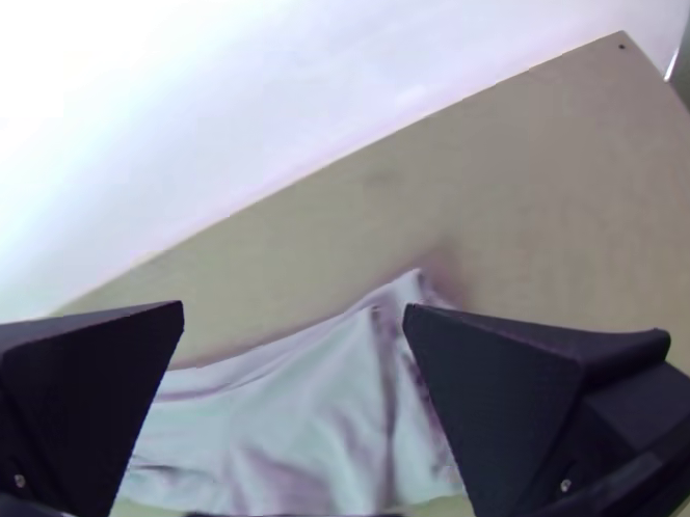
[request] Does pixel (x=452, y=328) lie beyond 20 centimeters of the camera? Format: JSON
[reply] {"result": false}
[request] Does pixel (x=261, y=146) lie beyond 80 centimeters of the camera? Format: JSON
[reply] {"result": false}
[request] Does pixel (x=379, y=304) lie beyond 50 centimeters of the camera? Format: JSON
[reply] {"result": false}
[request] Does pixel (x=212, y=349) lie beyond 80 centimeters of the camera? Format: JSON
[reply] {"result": false}
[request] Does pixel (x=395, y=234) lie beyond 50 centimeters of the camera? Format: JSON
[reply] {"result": false}
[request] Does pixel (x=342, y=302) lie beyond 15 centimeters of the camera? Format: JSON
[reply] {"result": true}
